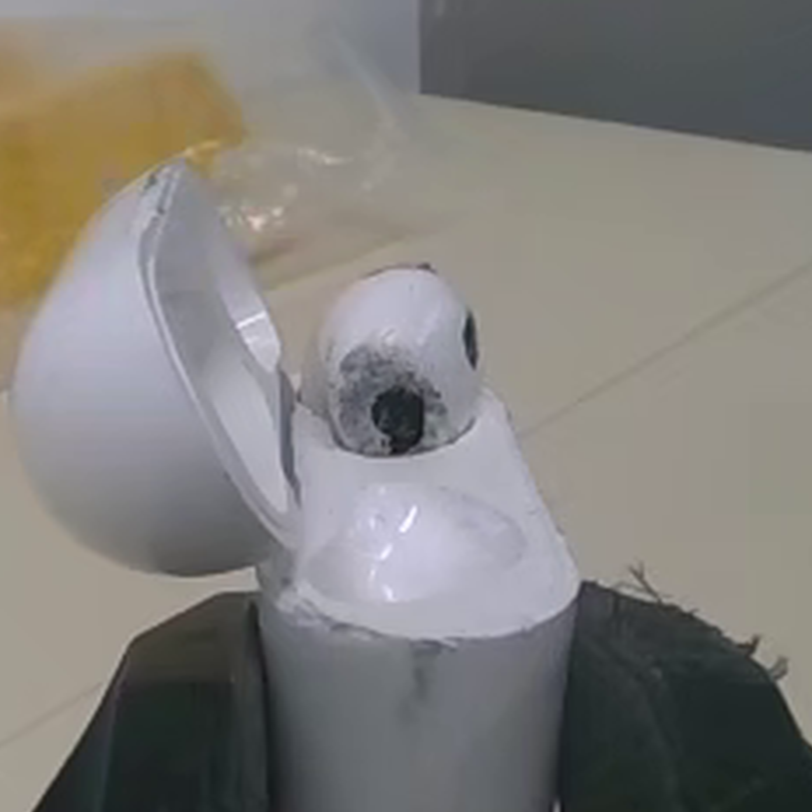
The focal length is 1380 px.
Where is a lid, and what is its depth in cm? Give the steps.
Location: (145, 390)
Edges: (85, 232), (218, 567)
Apparent size = √((218 - 85)² + (567 - 232)²) = 360 px
Actual size ≈ 2.2 cm
Depth = focal length × actual size / apparent size = 1380 × 2.2 / 360 = 8.4 cm
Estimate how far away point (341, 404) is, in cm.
8.5
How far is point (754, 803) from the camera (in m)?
0.067
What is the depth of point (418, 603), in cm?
7.8
